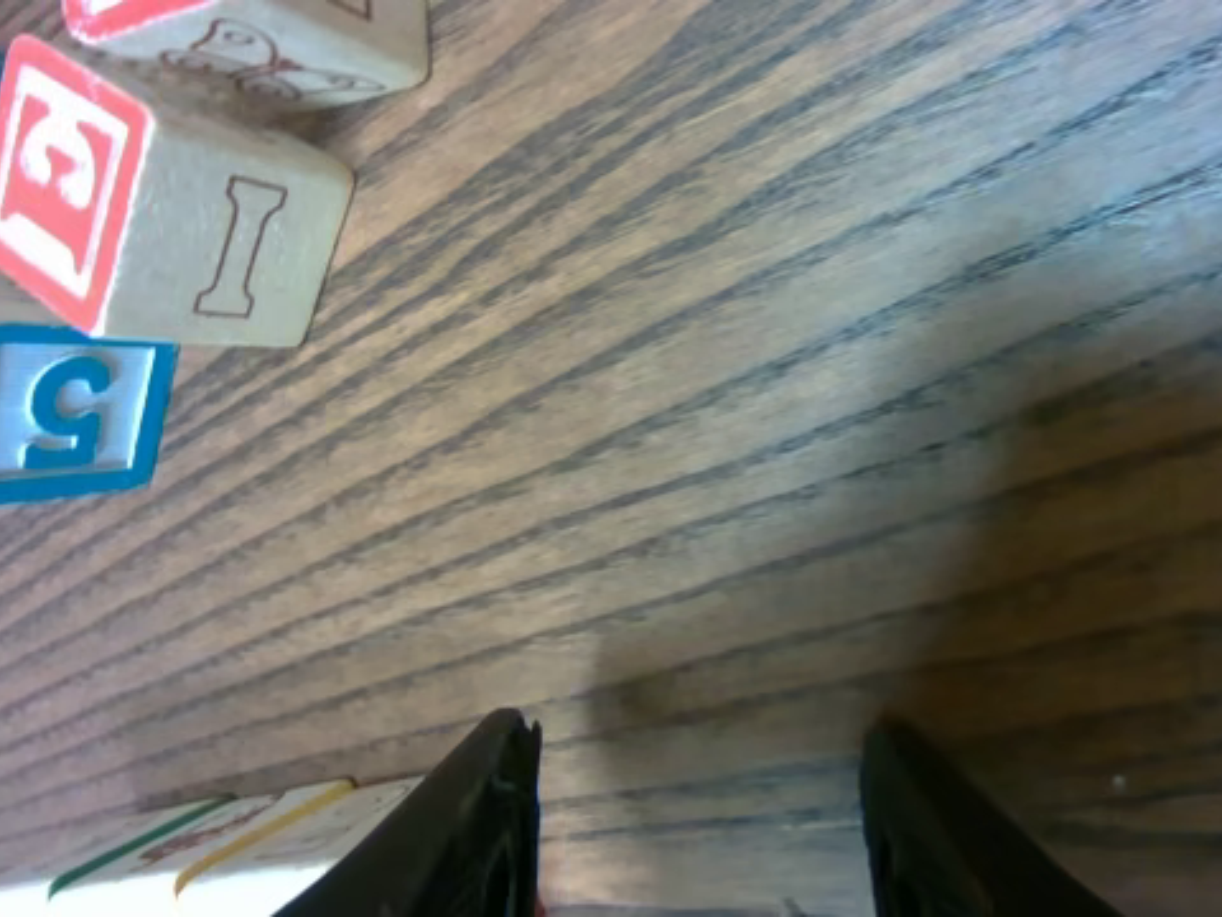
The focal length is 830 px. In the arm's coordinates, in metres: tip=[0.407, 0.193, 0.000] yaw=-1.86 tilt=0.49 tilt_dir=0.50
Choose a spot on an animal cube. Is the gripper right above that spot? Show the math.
Animal cube: pixel (164, 212)
Where the gripper would land: (754, 724)
Offset right in the picture: about -0.070 m
Offset up in the picture: about 0.064 m
Picture right, in the arm's axes = (cos(yaw), sin(yaw)) = (cos(-1.86), sin(-1.86)) = (-0.285, -0.958)
Picture up, in the arm's axes = (-sin(yaw), cos(yaw)) = (0.958, -0.285)
Move = offset right * picture right + offset up * picture up = -0.070 * (-0.285, -0.958) + 0.064 * (0.958, -0.285) = (0.081, 0.049) m
Goal = tip + move = (0.407, 0.193) + (0.081, 0.049) = (0.488, 0.242) m
Distance to move = sqrt(0.081^2 + 0.049^2) = 0.095 m
Lined up (within 0.02 m)? 0.095 >= 0.02, so no
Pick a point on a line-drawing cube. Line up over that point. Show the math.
Line-drawing cube: pixel (39, 398)
Where the gripper would land: (754, 724)
Offset right in the picture: about -0.111 m
Offset up in the picture: about 0.040 m
Picture right, in the arm's axes = (cos(yaw), sin(yaw)) = (cos(-1.86), sin(-1.86)) = (-0.285, -0.958)
Picture up, in the arm's axes = (-sin(yaw), cos(yaw)) = (0.958, -0.285)
Move = offset right * picture right + offset up * picture up = -0.111 * (-0.285, -0.958) + 0.040 * (0.958, -0.285) = (0.070, 0.095) m
Goal = tip + move = (0.407, 0.193) + (0.070, 0.095) = (0.477, 0.288) m
Distance to move = sqrt(0.070^2 + 0.095^2) = 0.118 m
Already lined up (within 0.02 m)? 0.118 >= 0.02, so no
